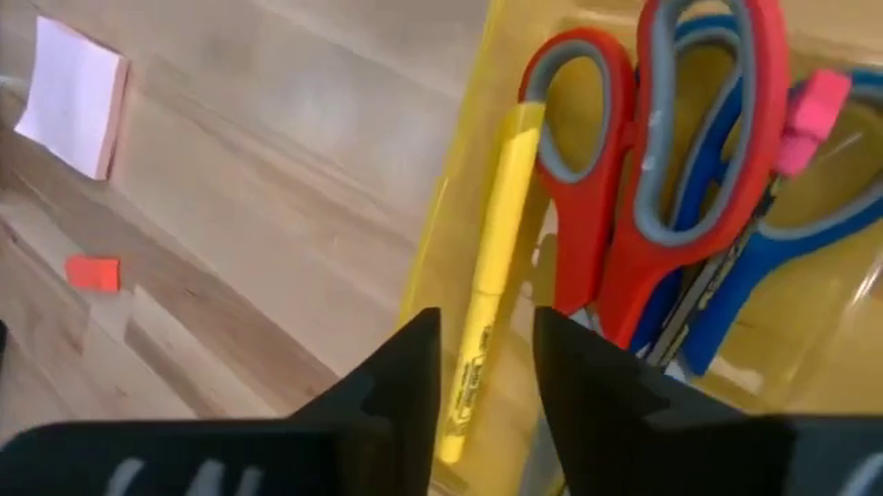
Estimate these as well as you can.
What's the left-right and up-down distance between where the gripper is pointing and the red-handled scissors at (x=606, y=207)?
a) right by 34 mm, up by 21 mm
b) left by 34 mm, down by 21 mm
c) right by 34 mm, down by 21 mm
d) left by 34 mm, up by 21 mm
Answer: a) right by 34 mm, up by 21 mm
how far is the yellow marker at (x=486, y=281) in front of gripper along the direction its pointing
a) 46 mm
b) 12 mm
c) 23 mm
Answer: a) 46 mm
how to center the jaws on the blue-handled scissors at (x=767, y=254)? left or right, up or down, how much
a) left by 76 mm, up by 11 mm
b) right by 76 mm, up by 11 mm
Answer: b) right by 76 mm, up by 11 mm
Along the gripper's pointing direction, would the red-handled scissors at (x=606, y=207) lie beyond a 60 mm advance?
a) No
b) Yes
Answer: a) No
how much further does the gripper need to advance to be level with the blue-handled scissors at (x=767, y=254)
(in mm)
Answer: 17 mm
